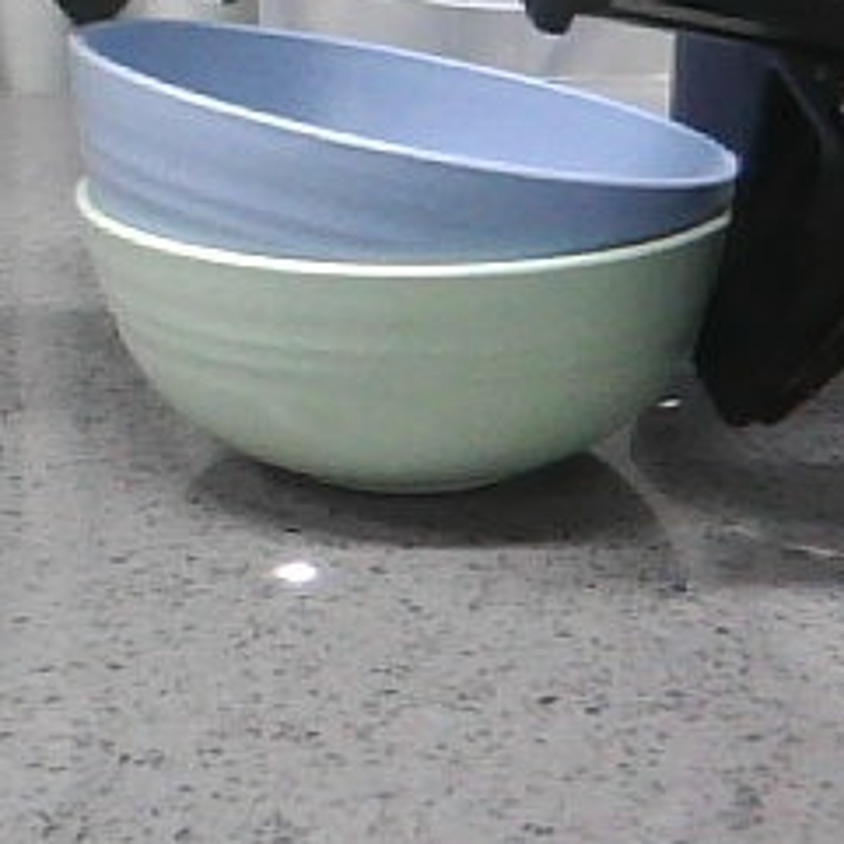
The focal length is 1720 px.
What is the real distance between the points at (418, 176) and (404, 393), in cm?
4.0
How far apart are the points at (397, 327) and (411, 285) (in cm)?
0.9
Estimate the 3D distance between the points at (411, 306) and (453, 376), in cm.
1.6
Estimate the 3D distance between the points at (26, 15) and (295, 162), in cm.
51.3
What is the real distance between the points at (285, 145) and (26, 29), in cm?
51.2
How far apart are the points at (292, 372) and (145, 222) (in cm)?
3.8
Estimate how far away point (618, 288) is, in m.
0.300
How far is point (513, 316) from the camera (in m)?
0.295
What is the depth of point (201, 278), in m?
0.301
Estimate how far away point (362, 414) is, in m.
0.307
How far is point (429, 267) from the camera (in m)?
0.289
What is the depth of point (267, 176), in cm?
28.7
